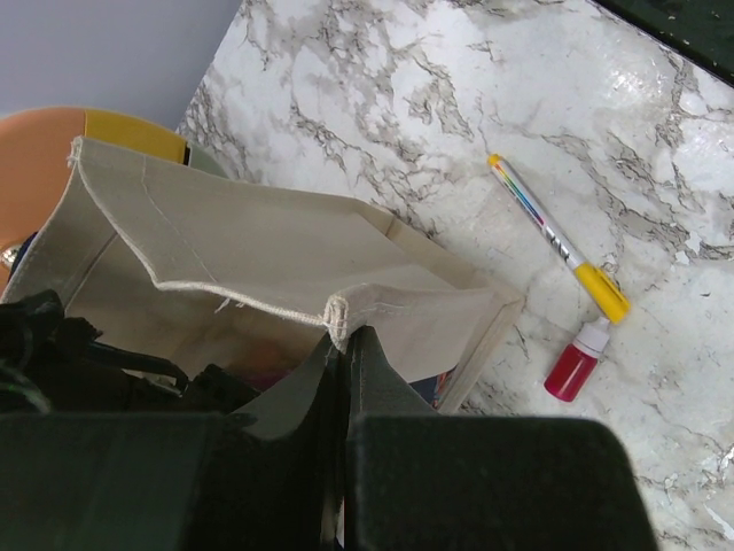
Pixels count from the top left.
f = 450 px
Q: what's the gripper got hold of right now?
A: it's pinching the edge of a beige fabric bag.
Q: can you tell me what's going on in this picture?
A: a dark gripper is at the rim of an open beige cloth bag on a marble-patterned surface, with a yellow and white marker and a little red bottle lying nearby.
Q: The yellow-capped marker located at (559, 241) is less than 0.5 m from camera, true?
A: yep
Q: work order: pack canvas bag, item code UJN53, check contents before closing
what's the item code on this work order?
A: UJN53
Q: depth of point (438, 193)
A rough figure will do.
A: 0.36 m
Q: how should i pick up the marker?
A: grip it gently across the middle of the barrel
Q: Find the distance between the small red bottle located at (575, 362) and the camera. A rough figure will do.
A: 0.28 m
